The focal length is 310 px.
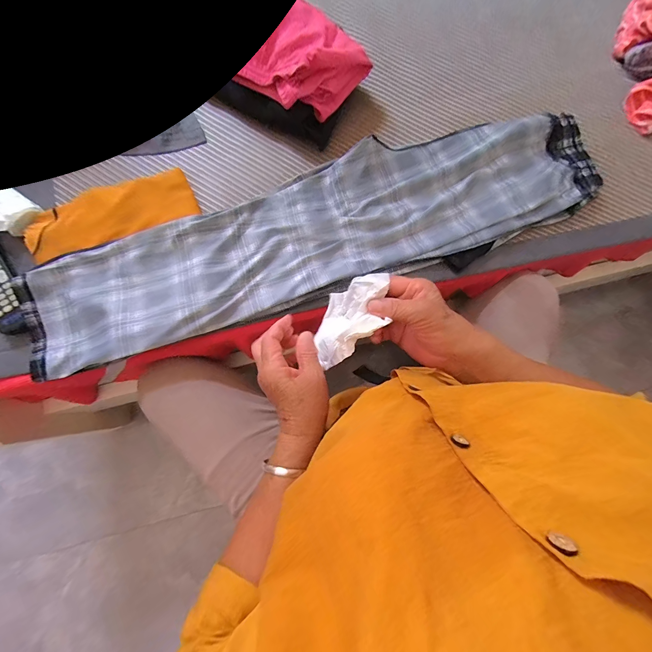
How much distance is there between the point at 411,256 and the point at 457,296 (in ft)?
0.339

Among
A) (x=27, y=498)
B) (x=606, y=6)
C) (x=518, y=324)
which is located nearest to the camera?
(x=518, y=324)

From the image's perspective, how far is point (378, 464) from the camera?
0.691 feet

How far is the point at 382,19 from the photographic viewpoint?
0.640m

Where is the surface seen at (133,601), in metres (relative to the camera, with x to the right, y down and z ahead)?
(-0.475, 0.679, 0.759)

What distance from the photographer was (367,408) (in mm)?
273

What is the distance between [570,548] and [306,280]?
390 mm

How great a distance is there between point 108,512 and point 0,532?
0.845 feet

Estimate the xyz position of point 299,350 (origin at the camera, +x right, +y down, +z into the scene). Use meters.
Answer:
(-0.029, 0.026, 0.328)

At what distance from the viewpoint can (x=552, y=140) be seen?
50.2 cm

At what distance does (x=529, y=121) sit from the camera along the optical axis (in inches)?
19.41

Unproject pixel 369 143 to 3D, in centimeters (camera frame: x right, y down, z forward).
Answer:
(6.9, -29.1, 49.1)

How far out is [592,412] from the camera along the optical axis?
0.217m

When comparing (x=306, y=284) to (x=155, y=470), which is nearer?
(x=306, y=284)

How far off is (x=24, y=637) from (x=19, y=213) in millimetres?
1014

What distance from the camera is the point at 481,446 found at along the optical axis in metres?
0.221

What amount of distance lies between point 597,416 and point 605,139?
64.7cm

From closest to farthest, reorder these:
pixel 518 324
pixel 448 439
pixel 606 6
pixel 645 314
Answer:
pixel 448 439 → pixel 518 324 → pixel 606 6 → pixel 645 314

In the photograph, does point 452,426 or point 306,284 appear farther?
point 306,284

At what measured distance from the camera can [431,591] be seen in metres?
0.150

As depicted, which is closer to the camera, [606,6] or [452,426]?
[452,426]

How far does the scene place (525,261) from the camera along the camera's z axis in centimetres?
49.8

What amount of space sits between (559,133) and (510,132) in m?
0.089
